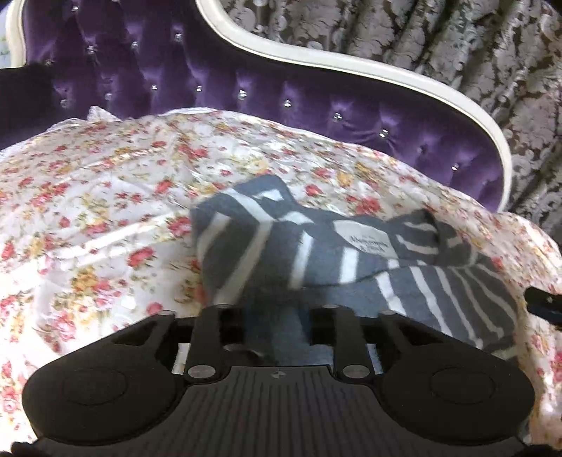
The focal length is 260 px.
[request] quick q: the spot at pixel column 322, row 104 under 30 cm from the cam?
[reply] no
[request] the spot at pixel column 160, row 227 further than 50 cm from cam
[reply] no
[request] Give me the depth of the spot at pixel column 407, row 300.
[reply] The spot at pixel column 407, row 300 is at a depth of 18 cm.
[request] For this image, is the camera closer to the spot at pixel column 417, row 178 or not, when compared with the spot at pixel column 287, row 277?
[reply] no
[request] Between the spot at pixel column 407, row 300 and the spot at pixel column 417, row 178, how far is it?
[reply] The vector from the spot at pixel column 417, row 178 to the spot at pixel column 407, row 300 has a length of 34 cm.
